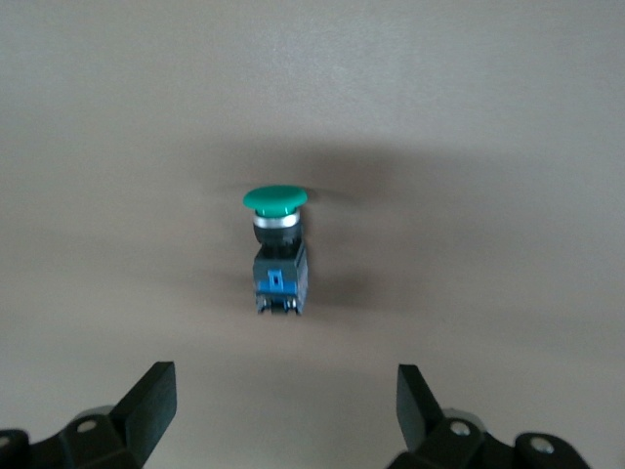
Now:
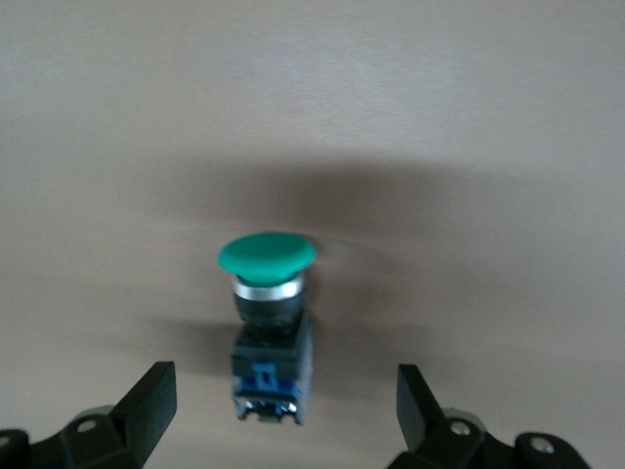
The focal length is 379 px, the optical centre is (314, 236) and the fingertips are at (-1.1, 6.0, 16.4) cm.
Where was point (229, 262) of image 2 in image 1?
[250, 201]
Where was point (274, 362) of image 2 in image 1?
[282, 269]
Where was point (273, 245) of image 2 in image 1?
[280, 191]
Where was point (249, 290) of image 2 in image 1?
[264, 221]
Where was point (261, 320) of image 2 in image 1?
[272, 242]
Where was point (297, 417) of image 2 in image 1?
[298, 311]
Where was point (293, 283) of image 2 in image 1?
[293, 216]
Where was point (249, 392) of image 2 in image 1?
[265, 292]
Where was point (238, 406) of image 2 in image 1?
[258, 304]
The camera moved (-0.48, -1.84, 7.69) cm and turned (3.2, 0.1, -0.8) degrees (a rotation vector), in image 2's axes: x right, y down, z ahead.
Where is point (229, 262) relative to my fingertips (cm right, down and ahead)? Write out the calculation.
Match in image 1: (250, 201)
Lens distortion: small
With the camera's turn undone = (250, 201) rotated by (-3.2, -0.1, 0.8) degrees = (250, 221)
Shift in y = 221 - 262 = -41 px
Pixels from centre = 221 - 236 = -15 px
Depth = (focal length * move down - pixels from centre * move ahead) / shift = (379 * (-1.84) - (-15) * 7.69) / (-41) = (-697.36 - (-115.35)) / (-41) = -582.01 / (-41) = 14.2 cm
Right of the camera = (x - centre x) * depth / focal length = (229 - 314) * 14.2 / 379 = -3.2 cm
Down from the camera = (y - centre y) * depth / focal length = (262 - 236) * 14.2 / 379 = 1.0 cm
From the fingertips = (right, down, depth) - fingertips = (-3.2, 1.0, 14.2) - (-1.1, 6.0, 16.4) = (-2.1, -5.0, -2.2) cm
Between the fingers? no
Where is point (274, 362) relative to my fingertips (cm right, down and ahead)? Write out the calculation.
Match in image 1: (282, 269)
Lens distortion: small
With the camera's turn undone = (282, 269) rotated by (-3.2, -0.1, 0.8) degrees = (281, 290)
Shift in y = 290 - 362 = -72 px
Pixels from centre = 290 - 236 = 54 px
Depth = (focal length * move down - pixels from centre * move ahead) / shift = (379 * (-1.84) - 54 * 7.69) / (-72) = (-697.36 - 415.26) / (-72) = -1112.62 / (-72) = 15.5 cm
Right of the camera = (x - centre x) * depth / focal length = (274 - 314) * 15.5 / 379 = -1.6 cm
Down from the camera = (y - centre y) * depth / focal length = (362 - 236) * 15.5 / 379 = 5.2 cm
From the fingertips = (right, down, depth) - fingertips = (-1.6, 5.2, 15.5) - (-1.1, 6.0, 16.4) = (-0.5, -0.8, -0.9) cm
Between the fingers? yes
